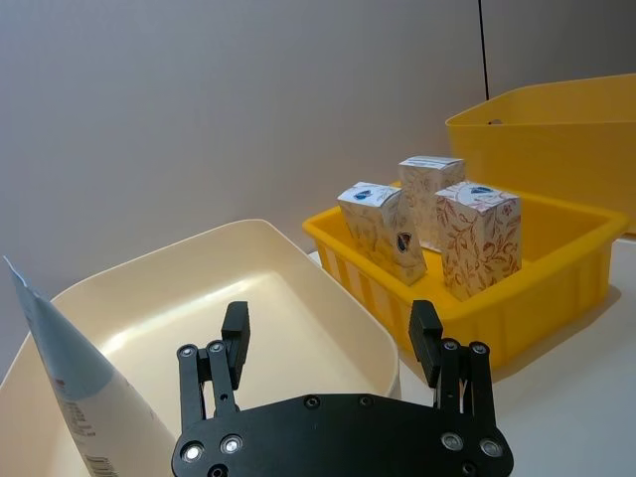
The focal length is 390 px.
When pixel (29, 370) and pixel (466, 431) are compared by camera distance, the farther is pixel (29, 370).
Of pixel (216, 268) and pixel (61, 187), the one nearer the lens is pixel (61, 187).
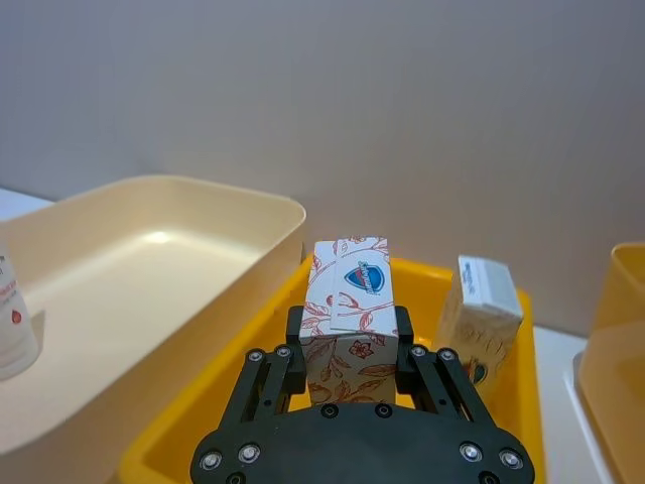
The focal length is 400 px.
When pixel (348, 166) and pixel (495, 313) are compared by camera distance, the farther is pixel (348, 166).
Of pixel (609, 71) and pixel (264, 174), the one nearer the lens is pixel (609, 71).
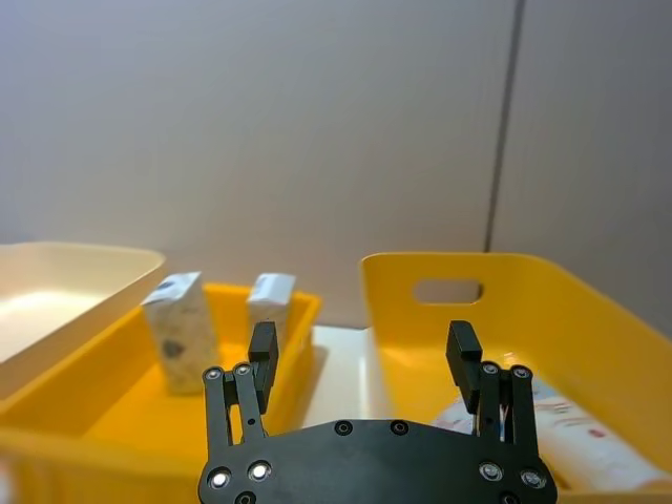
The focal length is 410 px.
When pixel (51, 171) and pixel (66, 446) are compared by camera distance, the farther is pixel (51, 171).
